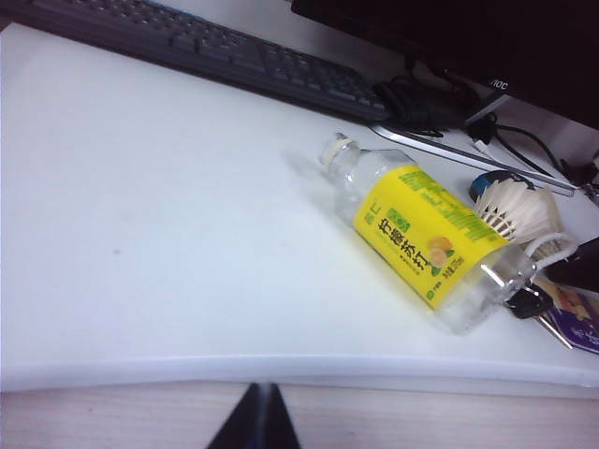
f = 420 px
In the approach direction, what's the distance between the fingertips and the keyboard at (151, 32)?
0.363 meters.

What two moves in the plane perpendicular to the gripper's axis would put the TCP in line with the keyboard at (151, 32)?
0.138 meters left, 0.045 meters up.

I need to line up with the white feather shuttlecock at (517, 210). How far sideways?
0.174 meters right.

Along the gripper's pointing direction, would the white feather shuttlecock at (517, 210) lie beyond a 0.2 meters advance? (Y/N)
Y.

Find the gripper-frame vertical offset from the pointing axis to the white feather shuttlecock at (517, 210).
0.075 meters down.

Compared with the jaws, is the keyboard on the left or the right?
Left.

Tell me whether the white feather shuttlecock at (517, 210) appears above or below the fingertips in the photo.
Above.

